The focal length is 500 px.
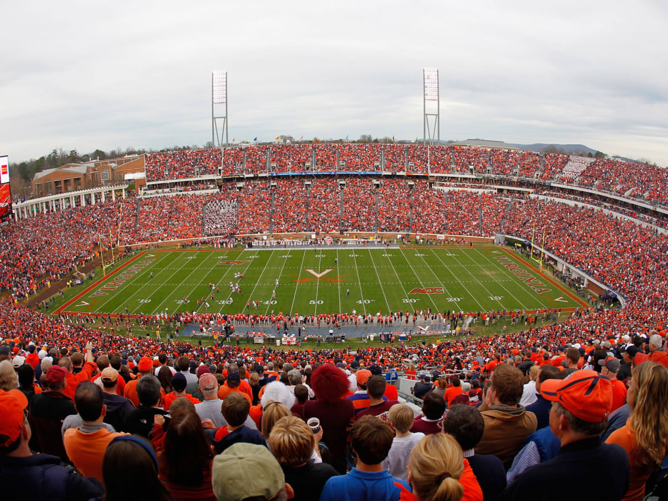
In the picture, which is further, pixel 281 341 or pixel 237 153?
pixel 237 153

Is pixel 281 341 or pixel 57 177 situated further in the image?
pixel 57 177

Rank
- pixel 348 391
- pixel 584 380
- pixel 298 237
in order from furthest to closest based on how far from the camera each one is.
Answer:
pixel 298 237
pixel 348 391
pixel 584 380

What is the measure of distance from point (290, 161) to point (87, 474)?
69.2 metres

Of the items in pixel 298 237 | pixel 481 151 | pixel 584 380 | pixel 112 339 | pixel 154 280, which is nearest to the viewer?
pixel 584 380

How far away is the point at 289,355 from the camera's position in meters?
21.0

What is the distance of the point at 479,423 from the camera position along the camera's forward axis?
4.00 m

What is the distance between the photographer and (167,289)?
129 ft

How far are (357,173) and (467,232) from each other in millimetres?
21002

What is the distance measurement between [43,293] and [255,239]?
2168 centimetres

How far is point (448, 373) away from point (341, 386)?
898 centimetres

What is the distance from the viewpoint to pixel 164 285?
40188 mm

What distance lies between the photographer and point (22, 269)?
132 feet

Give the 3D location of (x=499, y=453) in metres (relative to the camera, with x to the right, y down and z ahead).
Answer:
(1.54, 1.90, 4.62)

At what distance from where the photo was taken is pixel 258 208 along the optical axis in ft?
200

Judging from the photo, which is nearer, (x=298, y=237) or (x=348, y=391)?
(x=348, y=391)

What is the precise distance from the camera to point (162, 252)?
167ft

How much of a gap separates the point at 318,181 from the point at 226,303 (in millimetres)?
35509

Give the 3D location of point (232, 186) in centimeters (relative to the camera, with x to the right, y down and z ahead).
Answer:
(-1391, -872, 6781)

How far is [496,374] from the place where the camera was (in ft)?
15.8

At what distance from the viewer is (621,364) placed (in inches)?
334

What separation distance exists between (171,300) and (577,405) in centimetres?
3637

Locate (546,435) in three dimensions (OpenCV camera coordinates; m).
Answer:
(1.76, 1.53, 4.10)
